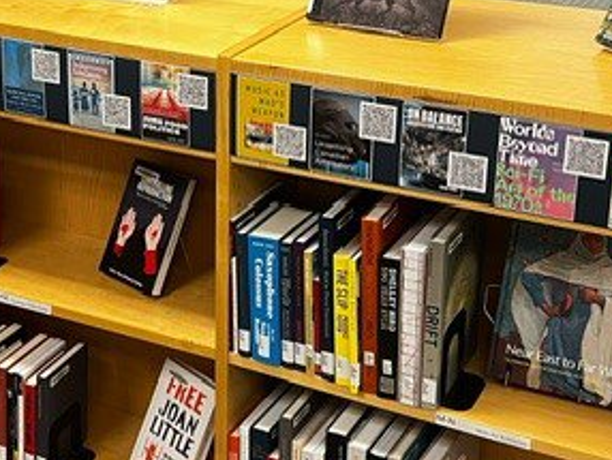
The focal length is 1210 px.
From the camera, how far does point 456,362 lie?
1988mm

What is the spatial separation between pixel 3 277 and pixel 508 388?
0.98 meters

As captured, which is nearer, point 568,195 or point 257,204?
point 568,195

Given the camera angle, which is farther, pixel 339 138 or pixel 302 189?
pixel 302 189

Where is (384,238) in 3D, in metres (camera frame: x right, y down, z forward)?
(0.12, 0.01, 1.89)

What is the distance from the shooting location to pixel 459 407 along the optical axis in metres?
1.95

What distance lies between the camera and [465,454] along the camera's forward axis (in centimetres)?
213

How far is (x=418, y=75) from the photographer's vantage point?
1811 millimetres

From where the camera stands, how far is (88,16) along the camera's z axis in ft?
6.88

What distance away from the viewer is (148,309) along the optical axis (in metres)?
2.24

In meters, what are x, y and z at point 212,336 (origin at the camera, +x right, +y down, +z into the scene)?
(-0.16, 0.19, 2.13)

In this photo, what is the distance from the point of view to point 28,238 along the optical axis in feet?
8.22

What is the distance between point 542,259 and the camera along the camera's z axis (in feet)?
6.47

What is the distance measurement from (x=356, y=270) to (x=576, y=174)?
0.38m

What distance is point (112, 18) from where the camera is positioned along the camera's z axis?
2.09 m

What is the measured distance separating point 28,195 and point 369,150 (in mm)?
986

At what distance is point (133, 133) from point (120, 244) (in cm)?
34

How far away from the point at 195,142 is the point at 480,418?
2.05ft

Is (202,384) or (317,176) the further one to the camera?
(202,384)

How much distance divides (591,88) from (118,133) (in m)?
0.77

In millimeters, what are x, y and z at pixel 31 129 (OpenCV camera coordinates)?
(-572, -208, 2473)
